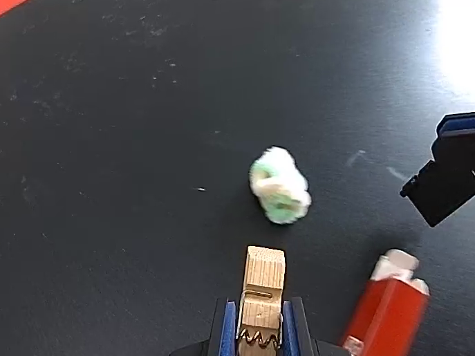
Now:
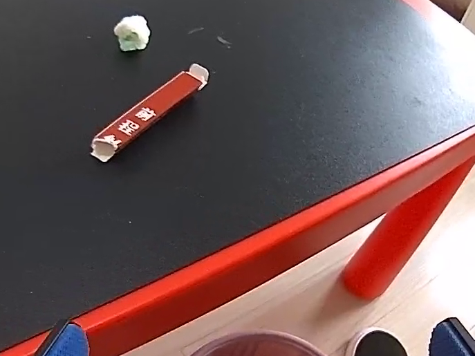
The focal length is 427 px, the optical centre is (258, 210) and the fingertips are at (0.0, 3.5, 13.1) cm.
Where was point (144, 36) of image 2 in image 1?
[303, 199]
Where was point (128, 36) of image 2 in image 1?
[281, 204]
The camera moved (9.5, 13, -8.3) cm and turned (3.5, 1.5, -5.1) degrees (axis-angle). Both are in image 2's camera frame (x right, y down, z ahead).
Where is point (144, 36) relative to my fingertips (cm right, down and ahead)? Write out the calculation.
In image 1: (303, 199)
Lens distortion: too large to triangulate
Depth by eye ~ 28.4 cm
Right of the camera ~ -8.3 cm
Down from the camera ~ -12.6 cm
Offset = (right, down, depth) - fingertips = (-8.3, -12.6, 28.4) - (0.0, 3.5, 13.1) = (-8.3, -16.1, 15.3) cm
Would closing now pinch that exact spot? no
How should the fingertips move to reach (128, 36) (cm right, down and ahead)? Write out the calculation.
In image 1: (281, 204)
Lens distortion: too large to triangulate
Depth by eye ~ 27.8 cm
Right of the camera ~ -9.4 cm
Down from the camera ~ -12.4 cm
Offset = (right, down, depth) - fingertips = (-9.4, -12.4, 27.8) - (0.0, 3.5, 13.1) = (-9.4, -15.9, 14.7) cm
Would closing now pinch that exact spot? no
